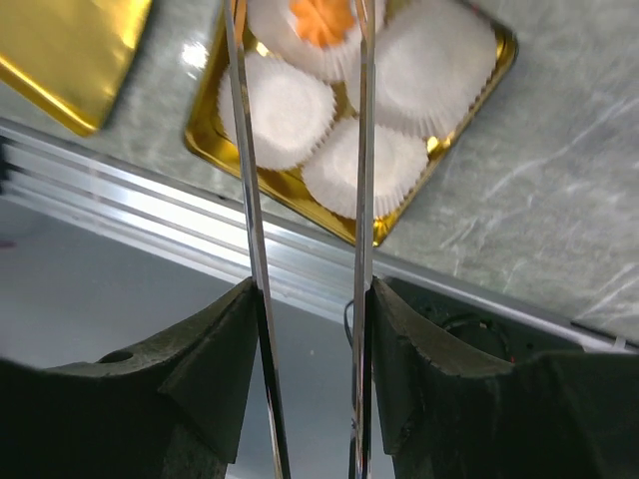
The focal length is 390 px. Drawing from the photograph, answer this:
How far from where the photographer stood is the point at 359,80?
0.27 metres

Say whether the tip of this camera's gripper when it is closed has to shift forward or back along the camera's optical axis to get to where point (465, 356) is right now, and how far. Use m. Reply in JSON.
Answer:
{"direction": "back", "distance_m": 0.075}

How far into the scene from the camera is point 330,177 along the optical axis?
0.33 metres

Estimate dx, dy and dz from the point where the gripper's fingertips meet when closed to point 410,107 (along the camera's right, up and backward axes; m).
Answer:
(0.067, 0.114, -0.137)

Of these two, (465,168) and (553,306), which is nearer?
(465,168)

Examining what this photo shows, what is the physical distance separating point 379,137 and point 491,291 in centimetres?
17.7

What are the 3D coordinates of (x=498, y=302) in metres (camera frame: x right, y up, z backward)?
(0.158, -0.060, -0.360)

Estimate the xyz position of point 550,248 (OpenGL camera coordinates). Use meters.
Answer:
(0.186, -0.010, -0.324)

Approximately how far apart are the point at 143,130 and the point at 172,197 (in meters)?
0.07

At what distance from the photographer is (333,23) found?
0.868 ft

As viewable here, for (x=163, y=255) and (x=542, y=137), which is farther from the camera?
(x=163, y=255)

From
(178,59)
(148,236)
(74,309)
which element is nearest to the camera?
(178,59)

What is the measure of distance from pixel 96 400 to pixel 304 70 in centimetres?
27.6

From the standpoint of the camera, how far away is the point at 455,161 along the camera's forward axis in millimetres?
306

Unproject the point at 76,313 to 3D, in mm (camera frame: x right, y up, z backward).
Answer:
(-330, -101, -512)

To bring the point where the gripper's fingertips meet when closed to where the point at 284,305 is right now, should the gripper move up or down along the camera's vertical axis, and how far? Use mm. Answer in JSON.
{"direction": "down", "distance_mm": 55}

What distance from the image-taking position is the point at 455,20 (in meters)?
0.26

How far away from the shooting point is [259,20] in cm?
26.5

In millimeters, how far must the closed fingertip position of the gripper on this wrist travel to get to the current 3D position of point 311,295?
261

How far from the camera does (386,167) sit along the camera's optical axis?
31.4 cm

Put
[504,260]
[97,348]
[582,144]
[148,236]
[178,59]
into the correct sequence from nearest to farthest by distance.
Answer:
1. [582,144]
2. [178,59]
3. [504,260]
4. [148,236]
5. [97,348]

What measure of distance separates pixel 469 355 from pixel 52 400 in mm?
67

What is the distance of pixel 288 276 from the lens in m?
0.40

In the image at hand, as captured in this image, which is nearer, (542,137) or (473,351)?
(473,351)

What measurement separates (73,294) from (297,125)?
0.39 metres

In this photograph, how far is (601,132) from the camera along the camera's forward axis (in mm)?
272

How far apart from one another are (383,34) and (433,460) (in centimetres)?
27.5
